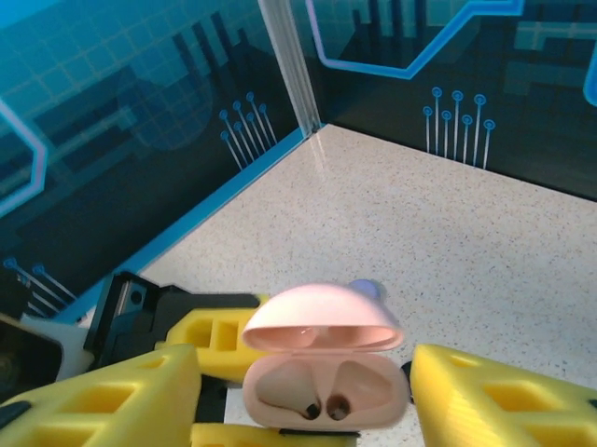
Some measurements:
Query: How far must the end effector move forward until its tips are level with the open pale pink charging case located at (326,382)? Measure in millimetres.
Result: 6mm
